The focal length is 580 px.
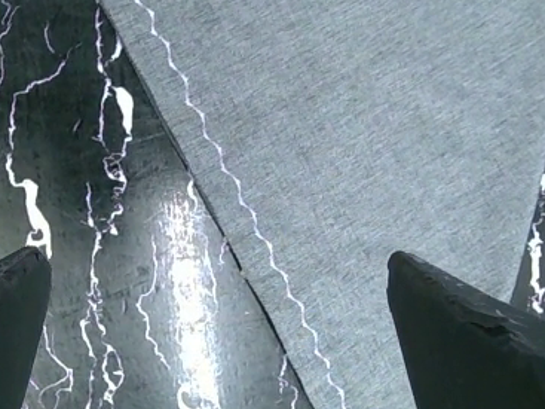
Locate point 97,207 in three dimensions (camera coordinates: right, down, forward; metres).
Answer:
(-0.100, 0.002, 0.326)

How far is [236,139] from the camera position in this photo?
1.141ft

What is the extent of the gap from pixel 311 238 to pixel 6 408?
0.879 feet

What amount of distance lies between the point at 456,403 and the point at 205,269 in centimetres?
25.1

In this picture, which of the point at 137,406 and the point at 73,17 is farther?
the point at 137,406

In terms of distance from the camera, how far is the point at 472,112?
1.333 ft

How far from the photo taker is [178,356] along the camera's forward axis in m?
0.35

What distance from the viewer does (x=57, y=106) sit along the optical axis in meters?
0.31

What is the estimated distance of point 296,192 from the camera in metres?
0.36

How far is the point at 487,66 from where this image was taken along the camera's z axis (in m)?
0.41

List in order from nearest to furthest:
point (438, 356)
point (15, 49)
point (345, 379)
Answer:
point (438, 356) < point (15, 49) < point (345, 379)

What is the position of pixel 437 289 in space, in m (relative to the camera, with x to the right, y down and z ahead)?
(0.033, 0.017, 0.121)

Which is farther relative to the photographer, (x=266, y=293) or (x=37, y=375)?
(x=266, y=293)

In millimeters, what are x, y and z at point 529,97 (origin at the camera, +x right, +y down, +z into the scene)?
(181, -76, 420)

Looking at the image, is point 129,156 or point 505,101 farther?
point 505,101

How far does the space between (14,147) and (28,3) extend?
80 mm

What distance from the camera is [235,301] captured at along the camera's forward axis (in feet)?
1.18

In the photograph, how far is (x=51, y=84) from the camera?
0.31 metres

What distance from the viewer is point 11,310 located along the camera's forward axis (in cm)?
11.6

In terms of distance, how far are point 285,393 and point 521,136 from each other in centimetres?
24.2

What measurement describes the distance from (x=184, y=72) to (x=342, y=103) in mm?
104

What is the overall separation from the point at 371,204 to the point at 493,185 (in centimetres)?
9.5

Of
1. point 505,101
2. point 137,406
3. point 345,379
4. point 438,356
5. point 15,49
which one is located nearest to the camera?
point 438,356
